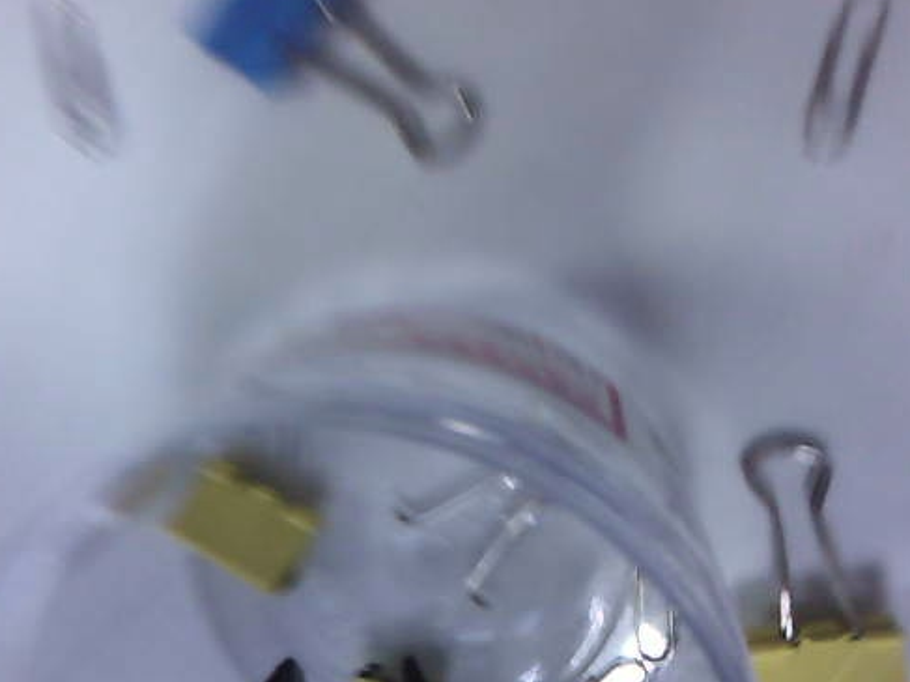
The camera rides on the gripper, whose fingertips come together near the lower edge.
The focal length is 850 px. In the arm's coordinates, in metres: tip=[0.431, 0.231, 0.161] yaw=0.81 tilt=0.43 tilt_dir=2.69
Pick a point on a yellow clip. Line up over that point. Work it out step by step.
Yellow clip: at (234, 520)
Where the gripper would land: (443, 486)
Gap right in the image: about -0.039 m
Gap up in the image: about -0.007 m
Image right, in the arm's axes = (cos(yaw), sin(yaw)) = (cos(0.81), sin(0.81)) = (0.689, 0.724)
Image up, in the arm's axes = (-sin(yaw), cos(yaw)) = (-0.724, 0.689)
Move = gap right * image right + gap up * image up = -0.039 * (0.689, 0.724) + (-0.007) * (-0.724, 0.689) = (-0.022, -0.033) m
Target = tip + move = (0.431, 0.231) + (-0.022, -0.033) = (0.409, 0.198) m
Length of the move = sqrt((-0.022)^2 + (-0.033)^2) = 0.040 m
Already lined up (within 0.02 m)? 0.040 >= 0.02, so no
